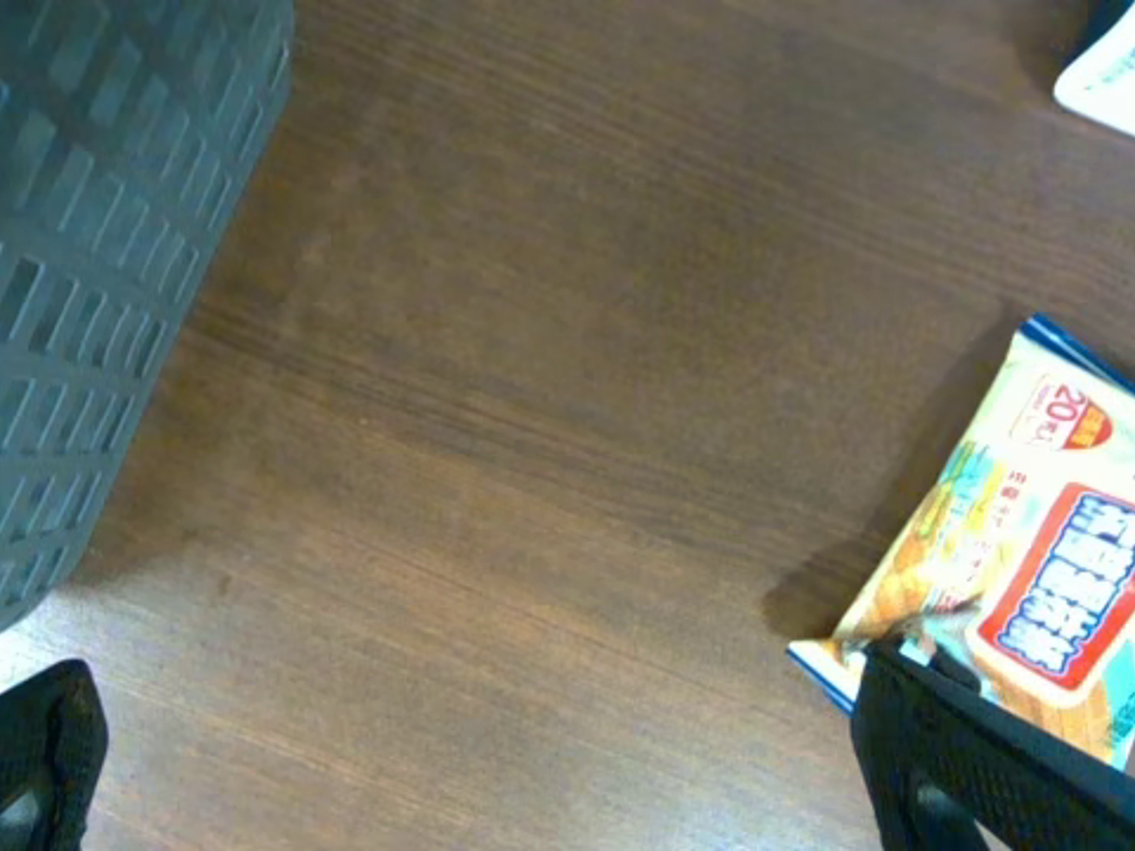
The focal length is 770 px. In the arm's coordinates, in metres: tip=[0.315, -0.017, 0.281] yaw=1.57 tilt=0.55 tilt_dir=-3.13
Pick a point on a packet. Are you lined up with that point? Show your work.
Packet: at (1058, 570)
Going straight down, the gripper lands at: (485, 549)
Offset right in the image ≈ 0.271 m
Offset up in the image ≈ -0.008 m
Image right, in the arm's axes = (cos(yaw), sin(yaw)) = (cos(1.57), sin(1.57)) = (0.001, 1.000)
Image up, in the arm's axes = (-sin(yaw), cos(yaw)) = (-1.000, 0.001)
Move = offset right × image right + offset up × image up = 0.271 × (0.001, 1.000) + (-0.008) × (-1.000, 0.001) = (0.008, 0.271) m
New position = tip + move = (0.315, -0.017) + (0.008, 0.271) = (0.323, 0.254) m
Length of the move = √(0.008² + 0.271²) = 0.271 m
Lined up (within 0.02 m)? 0.271 ≥ 0.02, so no
